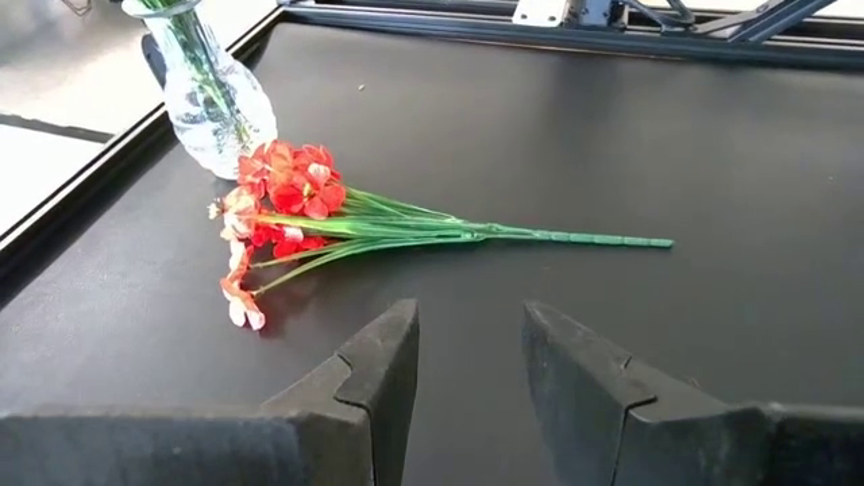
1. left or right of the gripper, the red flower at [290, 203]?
From the hand's current position, the red flower at [290, 203] is to the left.
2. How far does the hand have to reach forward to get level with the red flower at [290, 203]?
Projected onto the approach axis, the distance from the fingertips to the red flower at [290, 203] comes to 176 mm.
